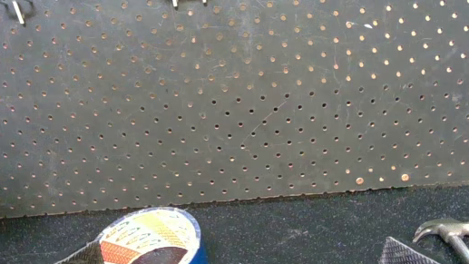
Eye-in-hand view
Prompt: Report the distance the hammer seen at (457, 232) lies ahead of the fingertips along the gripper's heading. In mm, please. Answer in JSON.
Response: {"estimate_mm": 129}

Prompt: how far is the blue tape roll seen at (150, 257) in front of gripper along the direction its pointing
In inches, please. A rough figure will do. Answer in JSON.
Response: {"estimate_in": 5}

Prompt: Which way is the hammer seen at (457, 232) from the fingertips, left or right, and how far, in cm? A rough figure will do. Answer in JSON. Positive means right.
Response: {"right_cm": 19}

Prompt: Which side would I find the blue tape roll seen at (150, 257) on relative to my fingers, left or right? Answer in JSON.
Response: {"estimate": "left"}

